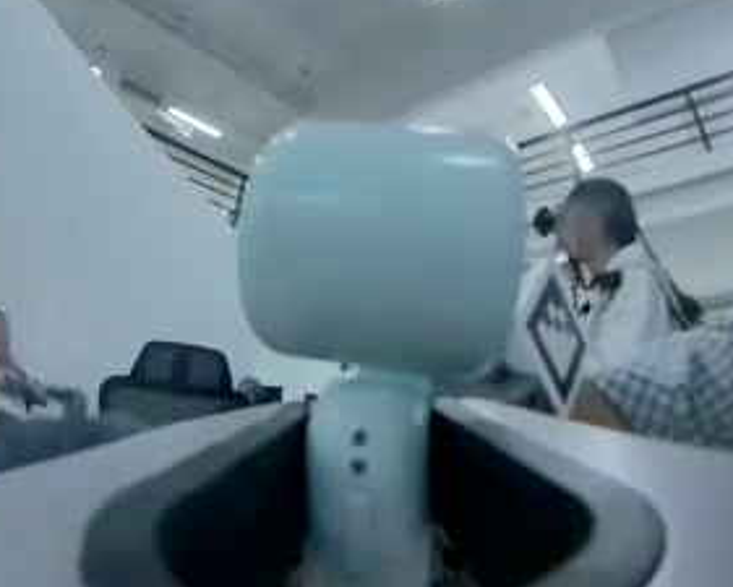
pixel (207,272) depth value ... 2.90 meters
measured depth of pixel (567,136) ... 3.59 meters
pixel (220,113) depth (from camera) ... 6.28 meters
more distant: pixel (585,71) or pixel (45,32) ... Pixel (585,71)
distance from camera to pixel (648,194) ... 2.76 meters
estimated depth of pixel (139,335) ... 2.46 meters
